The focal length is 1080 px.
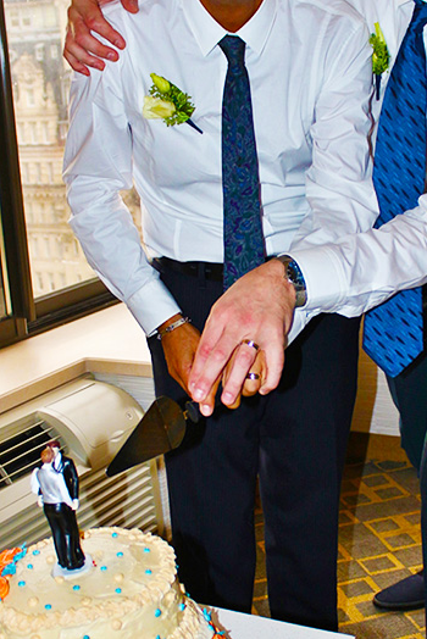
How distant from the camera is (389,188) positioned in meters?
1.84

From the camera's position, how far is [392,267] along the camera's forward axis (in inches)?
63.3

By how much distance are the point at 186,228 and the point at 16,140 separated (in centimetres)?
127

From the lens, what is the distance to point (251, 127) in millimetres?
1817

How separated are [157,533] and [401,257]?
1584mm

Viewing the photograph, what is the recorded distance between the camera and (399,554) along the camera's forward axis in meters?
2.92

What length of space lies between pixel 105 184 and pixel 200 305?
0.28 meters

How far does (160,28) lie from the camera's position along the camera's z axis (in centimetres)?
187

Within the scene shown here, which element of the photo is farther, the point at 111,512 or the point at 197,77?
the point at 111,512

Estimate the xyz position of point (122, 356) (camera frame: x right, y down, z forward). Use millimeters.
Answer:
(-244, 101, 2925)

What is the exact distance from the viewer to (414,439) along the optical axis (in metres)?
2.10

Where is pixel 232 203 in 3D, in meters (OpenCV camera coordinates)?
(0.03, -0.20, 1.82)

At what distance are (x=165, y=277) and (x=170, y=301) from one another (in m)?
0.10

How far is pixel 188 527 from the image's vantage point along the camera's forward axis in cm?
200

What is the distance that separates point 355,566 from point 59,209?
1.38 m

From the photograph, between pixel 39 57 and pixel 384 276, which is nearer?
pixel 384 276

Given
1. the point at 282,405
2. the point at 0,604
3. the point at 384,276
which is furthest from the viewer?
the point at 282,405

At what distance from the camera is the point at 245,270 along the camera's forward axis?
1.81m

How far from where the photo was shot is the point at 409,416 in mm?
2083

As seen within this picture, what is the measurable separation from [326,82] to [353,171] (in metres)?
0.17

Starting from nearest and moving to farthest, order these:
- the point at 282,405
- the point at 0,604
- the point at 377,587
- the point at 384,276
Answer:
the point at 0,604
the point at 384,276
the point at 282,405
the point at 377,587

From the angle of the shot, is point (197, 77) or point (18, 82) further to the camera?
point (18, 82)

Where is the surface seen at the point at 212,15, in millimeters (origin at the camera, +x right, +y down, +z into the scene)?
(0, -514, 1831)
